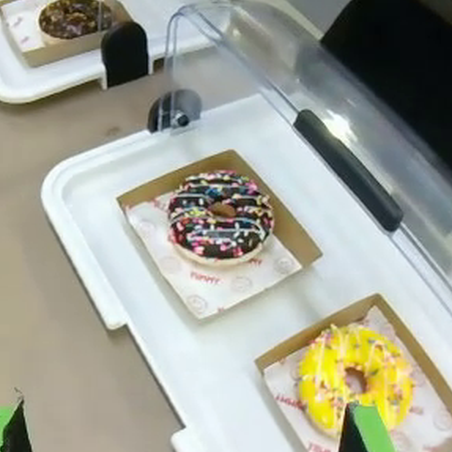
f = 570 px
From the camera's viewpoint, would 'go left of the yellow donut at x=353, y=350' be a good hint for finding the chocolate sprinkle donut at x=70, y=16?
Yes.

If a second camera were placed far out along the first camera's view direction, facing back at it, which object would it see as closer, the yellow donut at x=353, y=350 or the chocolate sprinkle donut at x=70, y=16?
The chocolate sprinkle donut.

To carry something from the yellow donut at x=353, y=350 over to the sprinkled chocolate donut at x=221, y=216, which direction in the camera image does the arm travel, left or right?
Left.

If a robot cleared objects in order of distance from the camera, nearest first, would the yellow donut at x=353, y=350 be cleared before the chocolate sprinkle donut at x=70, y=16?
Yes.

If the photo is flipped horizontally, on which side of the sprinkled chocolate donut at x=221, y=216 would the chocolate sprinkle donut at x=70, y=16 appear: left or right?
Right.

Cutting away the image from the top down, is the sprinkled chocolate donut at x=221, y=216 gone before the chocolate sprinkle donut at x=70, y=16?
No.

